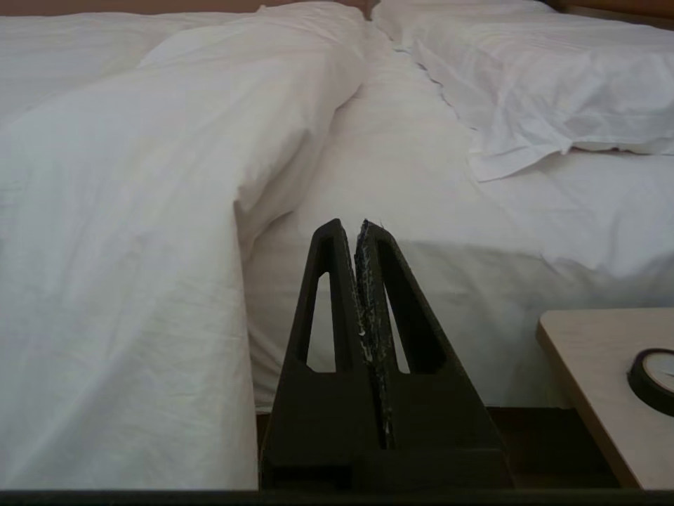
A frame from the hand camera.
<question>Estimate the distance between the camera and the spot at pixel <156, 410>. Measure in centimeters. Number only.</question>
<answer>30.6</answer>
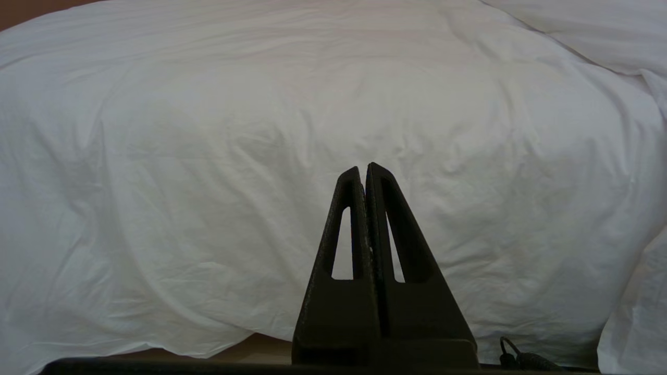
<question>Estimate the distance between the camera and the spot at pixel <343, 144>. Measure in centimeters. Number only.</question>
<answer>46.8</answer>
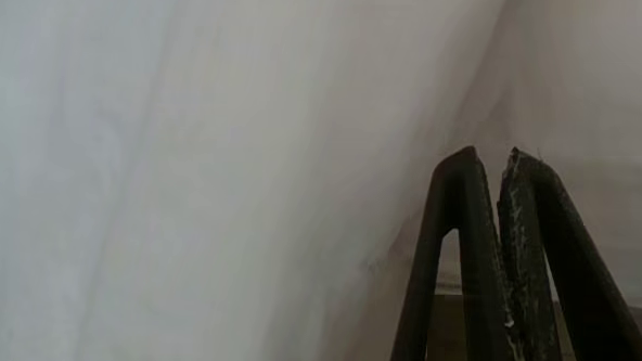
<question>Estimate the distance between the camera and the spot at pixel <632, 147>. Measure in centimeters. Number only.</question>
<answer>22.5</answer>
